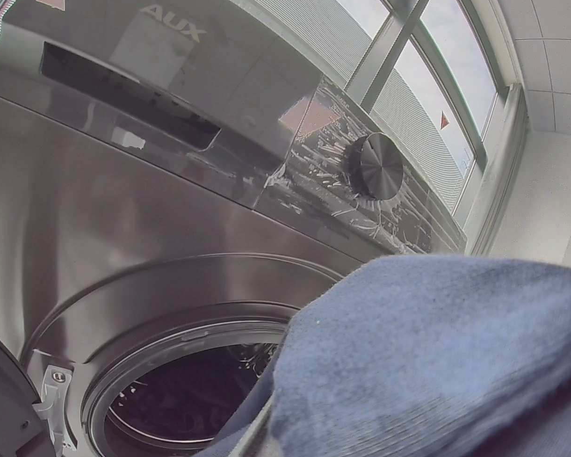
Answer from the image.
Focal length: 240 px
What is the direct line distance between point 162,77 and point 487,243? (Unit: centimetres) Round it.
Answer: Approximately 251 centimetres
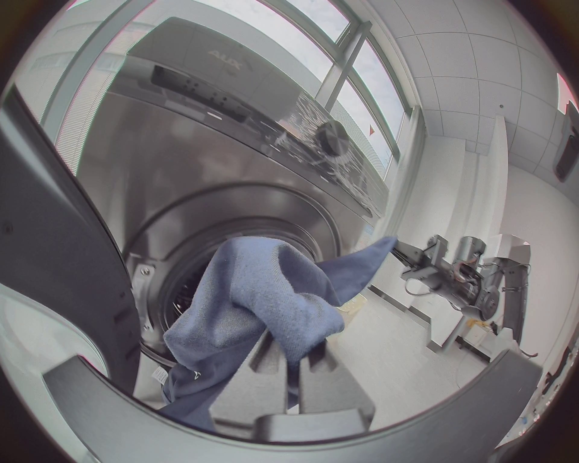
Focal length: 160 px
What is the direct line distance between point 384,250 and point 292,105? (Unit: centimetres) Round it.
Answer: Approximately 23 centimetres
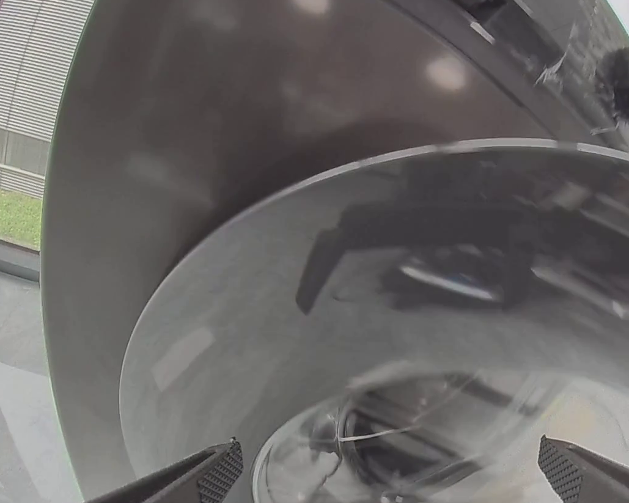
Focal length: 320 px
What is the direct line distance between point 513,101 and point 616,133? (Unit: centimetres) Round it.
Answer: Approximately 10 centimetres
